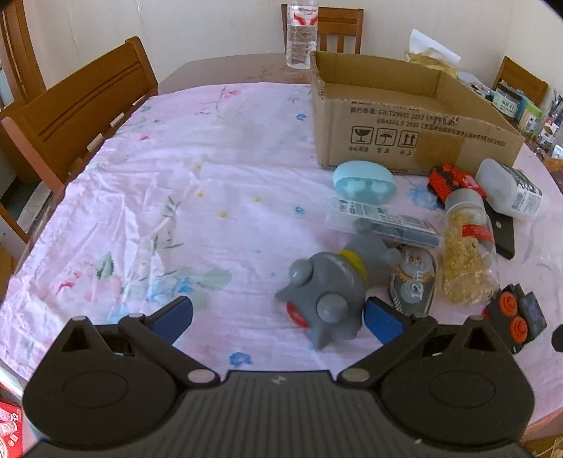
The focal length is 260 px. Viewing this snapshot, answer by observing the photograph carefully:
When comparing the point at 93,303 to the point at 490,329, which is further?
the point at 93,303

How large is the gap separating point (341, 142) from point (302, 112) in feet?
0.472

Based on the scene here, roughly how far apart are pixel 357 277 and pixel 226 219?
12.3 cm

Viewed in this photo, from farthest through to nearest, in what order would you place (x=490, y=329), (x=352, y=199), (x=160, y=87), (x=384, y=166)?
1. (x=160, y=87)
2. (x=384, y=166)
3. (x=352, y=199)
4. (x=490, y=329)

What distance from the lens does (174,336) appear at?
0.115 meters

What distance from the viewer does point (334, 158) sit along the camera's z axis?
245mm

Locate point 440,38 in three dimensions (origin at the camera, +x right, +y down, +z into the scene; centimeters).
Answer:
(86.9, -106.3, 89.6)

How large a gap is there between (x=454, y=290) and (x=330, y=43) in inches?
51.25

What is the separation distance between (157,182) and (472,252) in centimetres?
28.9

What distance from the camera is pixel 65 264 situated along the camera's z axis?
0.624 ft

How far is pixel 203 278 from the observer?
184 millimetres

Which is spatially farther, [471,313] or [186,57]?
[186,57]

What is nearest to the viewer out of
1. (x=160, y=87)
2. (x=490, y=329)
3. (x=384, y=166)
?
(x=490, y=329)

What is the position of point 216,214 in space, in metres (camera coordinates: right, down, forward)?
(-0.054, -0.019, 0.222)

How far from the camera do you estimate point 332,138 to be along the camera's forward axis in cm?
22.7

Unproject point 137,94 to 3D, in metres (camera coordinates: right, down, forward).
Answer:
(-0.327, -0.329, 0.478)

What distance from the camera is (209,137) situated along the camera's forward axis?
0.973 feet

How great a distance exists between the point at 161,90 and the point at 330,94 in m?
0.363

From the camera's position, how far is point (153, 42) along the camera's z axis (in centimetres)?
100.1

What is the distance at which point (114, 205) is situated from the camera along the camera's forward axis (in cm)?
23.2

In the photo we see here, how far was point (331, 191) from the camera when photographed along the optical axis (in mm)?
237

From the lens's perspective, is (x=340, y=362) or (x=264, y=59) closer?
(x=340, y=362)

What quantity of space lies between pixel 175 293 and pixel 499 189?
0.310 metres
